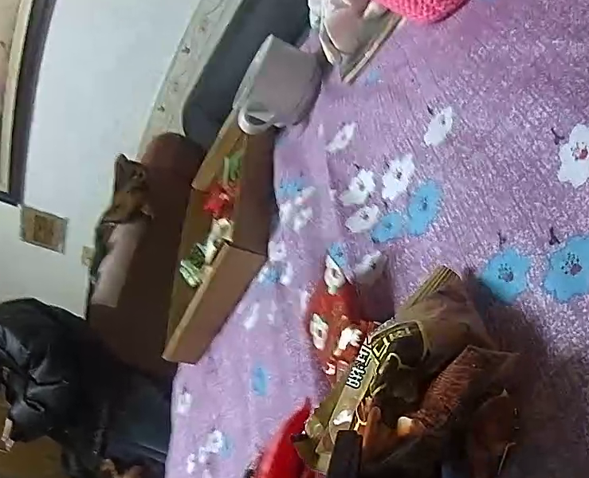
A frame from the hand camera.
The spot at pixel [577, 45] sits 16cm from the camera.
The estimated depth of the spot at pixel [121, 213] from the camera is 160cm.
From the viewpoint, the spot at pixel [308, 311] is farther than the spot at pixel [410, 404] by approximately 13cm.
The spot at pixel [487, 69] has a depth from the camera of 21cm.
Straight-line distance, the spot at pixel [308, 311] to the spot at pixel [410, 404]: 13cm.
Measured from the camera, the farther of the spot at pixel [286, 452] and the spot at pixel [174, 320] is the spot at pixel [174, 320].
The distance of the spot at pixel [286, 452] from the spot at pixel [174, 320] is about 37cm.
